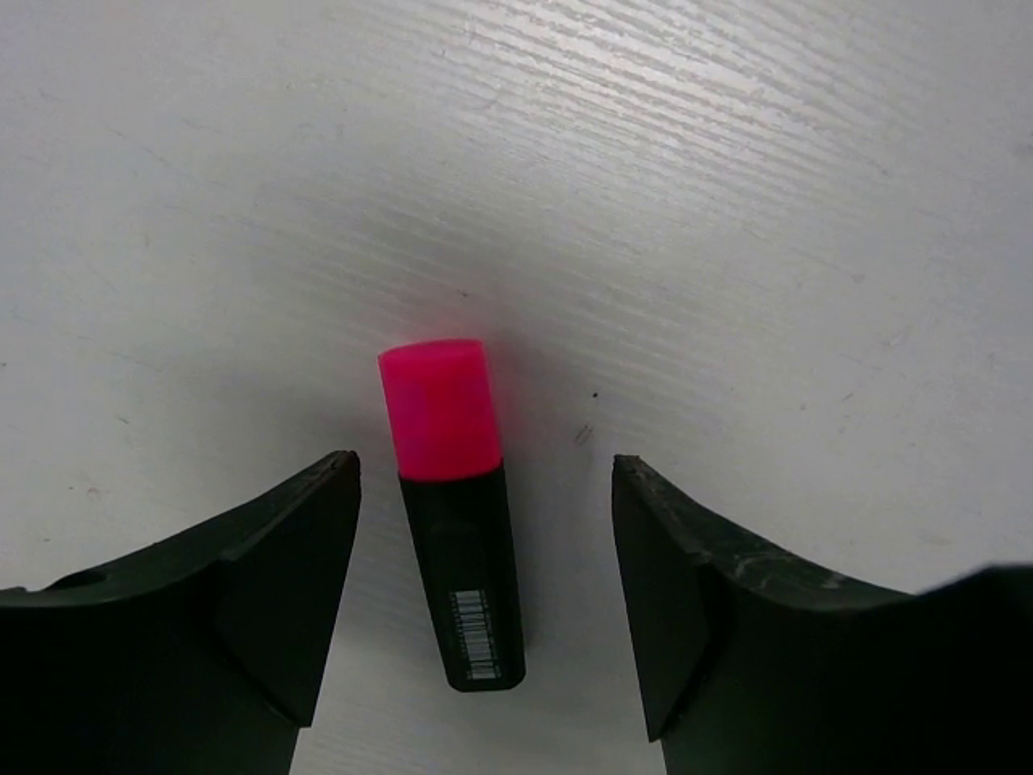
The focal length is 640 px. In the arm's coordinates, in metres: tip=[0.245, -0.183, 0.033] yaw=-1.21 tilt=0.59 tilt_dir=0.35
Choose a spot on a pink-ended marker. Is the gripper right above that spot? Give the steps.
Pink-ended marker: pixel (457, 541)
Going straight down, the gripper lands at: (482, 451)
Gap right in the image ≈ -0.006 m
Gap up in the image ≈ -0.025 m
Image right, in the arm's axes = (cos(yaw), sin(yaw)) = (cos(-1.21), sin(-1.21)) = (0.353, -0.936)
Image up, in the arm's axes = (-sin(yaw), cos(yaw)) = (0.936, 0.353)
Move = gap right × image right + gap up × image up = -0.006 × (0.353, -0.936) + (-0.025) × (0.936, 0.353) = (-0.026, -0.003) m
Target = tip + move = (0.245, -0.183) + (-0.026, -0.003) = (0.219, -0.186) m
Distance to move = √((-0.026)² + (-0.003)²) = 0.026 m
Lined up (within 0.02 m)? 0.026 ≥ 0.02, so no
